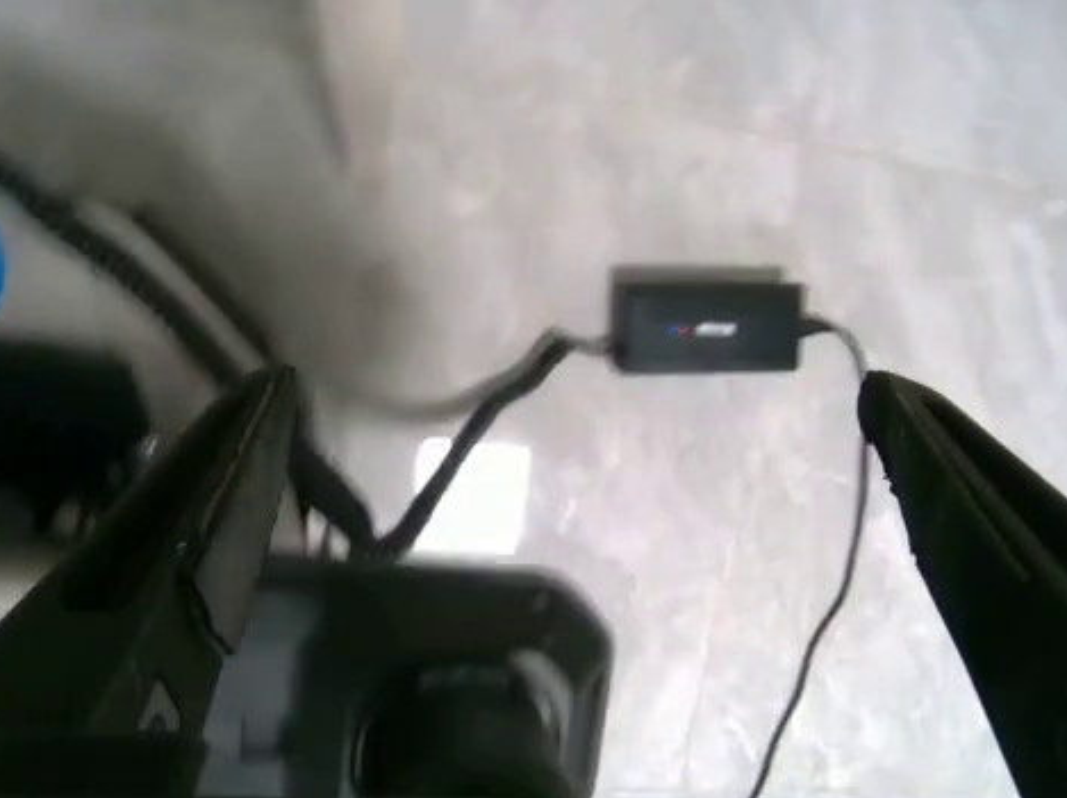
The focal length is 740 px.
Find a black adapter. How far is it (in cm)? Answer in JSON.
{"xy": [706, 319], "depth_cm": 75.2}
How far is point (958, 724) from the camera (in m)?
0.945
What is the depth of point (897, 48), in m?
0.790
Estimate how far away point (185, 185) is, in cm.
68.8
